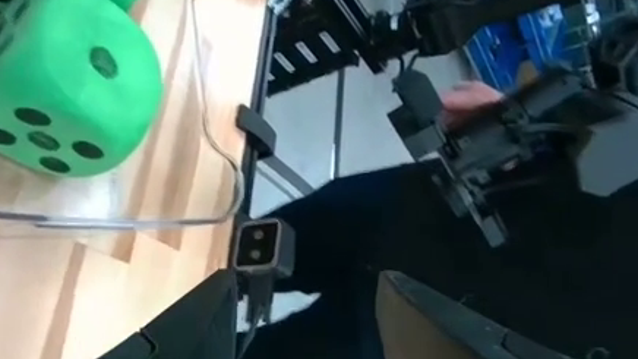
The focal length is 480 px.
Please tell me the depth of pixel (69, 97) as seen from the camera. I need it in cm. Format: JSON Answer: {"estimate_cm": 22.2}
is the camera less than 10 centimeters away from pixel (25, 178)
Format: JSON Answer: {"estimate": false}
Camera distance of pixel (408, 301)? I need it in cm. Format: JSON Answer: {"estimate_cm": 8.7}
